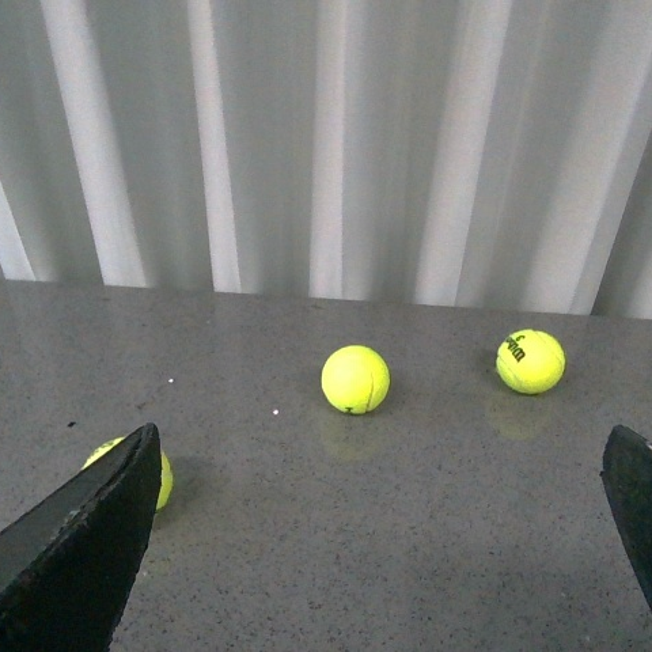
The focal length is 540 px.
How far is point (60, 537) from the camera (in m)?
0.070
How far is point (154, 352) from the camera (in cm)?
62.2
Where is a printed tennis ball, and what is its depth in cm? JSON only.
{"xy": [353, 370], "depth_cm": 51.6}
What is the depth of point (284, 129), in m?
0.658
